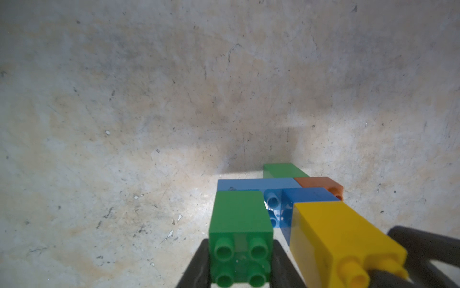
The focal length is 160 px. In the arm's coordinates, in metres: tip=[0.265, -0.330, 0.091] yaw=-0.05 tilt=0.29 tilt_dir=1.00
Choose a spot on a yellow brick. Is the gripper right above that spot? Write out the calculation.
Yellow brick: pixel (339, 246)
Going straight down, the gripper lands at: (234, 241)
Offset right in the picture ≈ 0.036 m
Offset up in the picture ≈ 0.023 m (as if seen from straight overhead; perspective puts the point's pixel below the landing spot)
Picture right, in the arm's axes = (cos(yaw), sin(yaw)) = (cos(-0.05), sin(-0.05)) = (0.999, -0.050)
Picture up, in the arm's axes = (-sin(yaw), cos(yaw)) = (0.050, 0.999)
Move = offset right * picture right + offset up * picture up = 0.036 * (0.999, -0.050) + 0.023 * (0.050, 0.999) = (0.037, 0.021) m
Goal = tip + move = (0.265, -0.330) + (0.037, 0.021) = (0.302, -0.309) m
Distance to move = sqrt(0.037^2 + 0.021^2) = 0.043 m
Lined up (within 0.02 m)? 0.043 >= 0.02, so no
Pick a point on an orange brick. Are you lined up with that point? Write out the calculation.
Orange brick: pixel (309, 182)
Going straight down, the gripper lands at: (234, 241)
Offset right in the picture ≈ 0.055 m
Offset up in the picture ≈ 0.025 m
Picture right, in the arm's axes = (cos(yaw), sin(yaw)) = (cos(-0.05), sin(-0.05)) = (0.999, -0.050)
Picture up, in the arm's axes = (-sin(yaw), cos(yaw)) = (0.050, 0.999)
Move = offset right * picture right + offset up * picture up = 0.055 * (0.999, -0.050) + 0.025 * (0.050, 0.999) = (0.056, 0.022) m
Goal = tip + move = (0.265, -0.330) + (0.056, 0.022) = (0.321, -0.308) m
Distance to move = sqrt(0.056^2 + 0.022^2) = 0.060 m
Lined up (within 0.02 m)? 0.060 >= 0.02, so no
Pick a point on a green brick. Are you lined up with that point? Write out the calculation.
Green brick: pixel (240, 227)
Going straight down, the gripper lands at: (234, 241)
Offset right in the picture ≈ 0.000 m
Offset up in the picture ≈ 0.025 m
Picture right, in the arm's axes = (cos(yaw), sin(yaw)) = (cos(-0.05), sin(-0.05)) = (0.999, -0.050)
Picture up, in the arm's axes = (-sin(yaw), cos(yaw)) = (0.050, 0.999)
Move = offset right * picture right + offset up * picture up = 0.000 * (0.999, -0.050) + 0.025 * (0.050, 0.999) = (0.001, 0.025) m
Goal = tip + move = (0.265, -0.330) + (0.001, 0.025) = (0.266, -0.305) m
Distance to move = sqrt(0.001^2 + 0.025^2) = 0.025 m
Lined up (within 0.02 m)? 0.025 >= 0.02, so no
